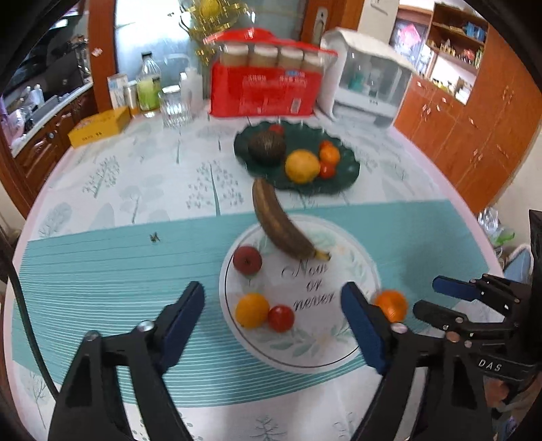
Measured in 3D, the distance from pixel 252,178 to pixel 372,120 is 50.0 centimeters.
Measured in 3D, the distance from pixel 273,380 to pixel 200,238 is 18.5 centimeters.
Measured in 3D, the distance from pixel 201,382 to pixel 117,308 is 12.4 centimeters.
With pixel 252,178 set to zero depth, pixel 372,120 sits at 21.6 centimeters.
